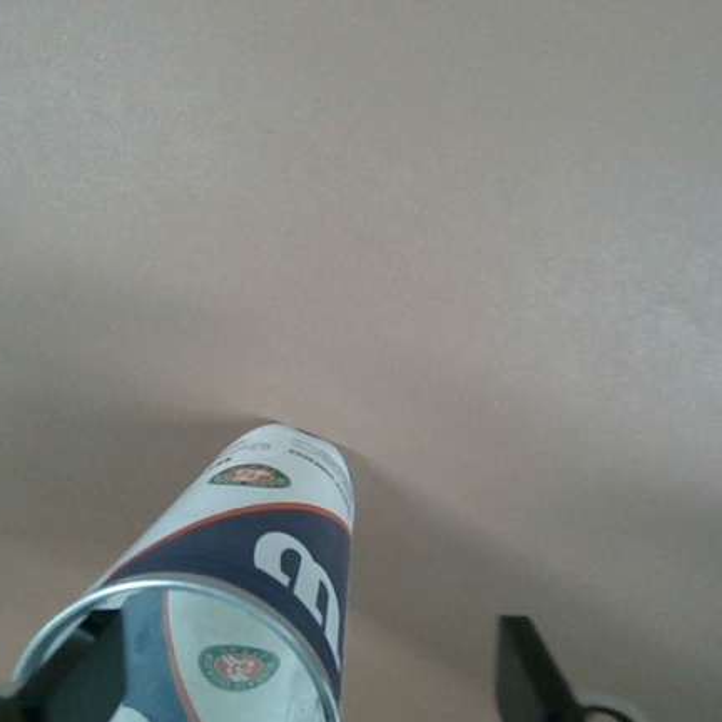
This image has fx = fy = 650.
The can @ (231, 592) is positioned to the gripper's left.
